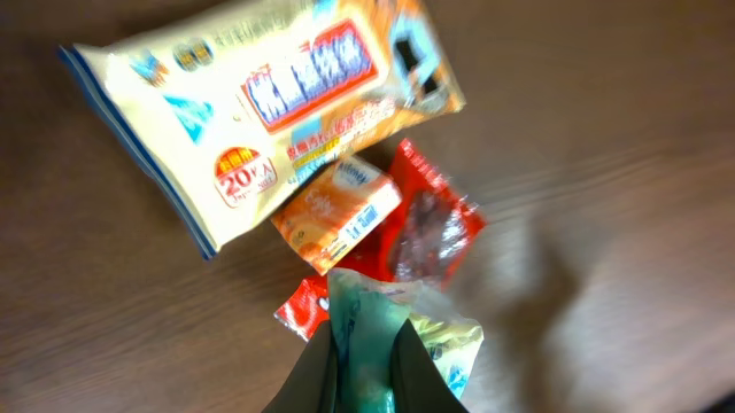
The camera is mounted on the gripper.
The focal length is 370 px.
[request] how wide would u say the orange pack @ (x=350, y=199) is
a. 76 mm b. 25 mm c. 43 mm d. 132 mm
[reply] a
